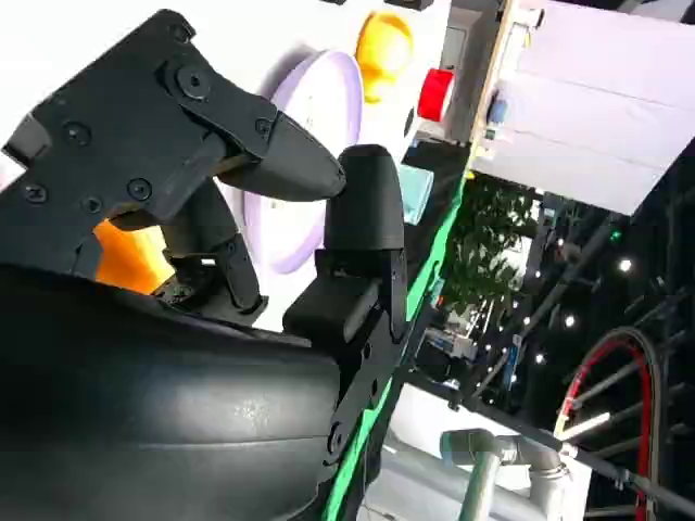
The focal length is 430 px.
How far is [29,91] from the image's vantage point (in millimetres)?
153

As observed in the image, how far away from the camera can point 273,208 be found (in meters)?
0.364

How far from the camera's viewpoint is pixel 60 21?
0.155 m

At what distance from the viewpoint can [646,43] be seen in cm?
171.7

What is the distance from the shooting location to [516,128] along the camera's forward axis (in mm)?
2251

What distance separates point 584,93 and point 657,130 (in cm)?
38.2

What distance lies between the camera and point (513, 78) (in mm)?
2041

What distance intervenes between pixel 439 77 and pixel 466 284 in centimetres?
332.7

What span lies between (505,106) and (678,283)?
2.272 m

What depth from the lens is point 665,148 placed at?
2.016m

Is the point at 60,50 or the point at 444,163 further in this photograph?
the point at 444,163

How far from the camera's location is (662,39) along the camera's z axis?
1685 mm

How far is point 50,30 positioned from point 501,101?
2248mm

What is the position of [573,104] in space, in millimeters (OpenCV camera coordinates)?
(1086, -770, 2027)

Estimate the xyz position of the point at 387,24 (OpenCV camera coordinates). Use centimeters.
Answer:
(4.0, -24.5, 42.9)

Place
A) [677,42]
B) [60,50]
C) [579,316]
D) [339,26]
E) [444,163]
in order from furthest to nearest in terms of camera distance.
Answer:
[579,316], [677,42], [444,163], [339,26], [60,50]

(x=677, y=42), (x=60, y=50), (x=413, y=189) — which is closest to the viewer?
(x=60, y=50)

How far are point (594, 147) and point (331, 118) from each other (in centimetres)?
222.3

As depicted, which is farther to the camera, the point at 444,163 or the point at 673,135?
the point at 673,135

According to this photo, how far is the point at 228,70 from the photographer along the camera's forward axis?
9.94 inches

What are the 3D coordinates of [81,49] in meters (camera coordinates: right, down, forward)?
(-0.104, -0.085, 0.165)

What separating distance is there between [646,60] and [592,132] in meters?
0.403

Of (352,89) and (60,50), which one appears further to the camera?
(352,89)
